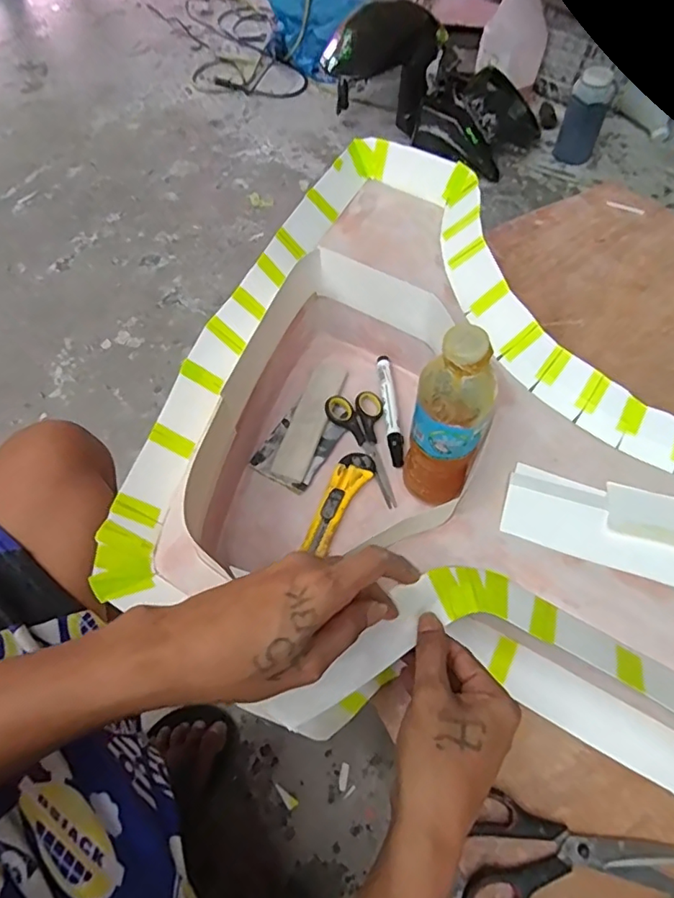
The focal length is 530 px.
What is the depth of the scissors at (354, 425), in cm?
56.7
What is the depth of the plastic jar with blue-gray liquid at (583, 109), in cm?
128.4
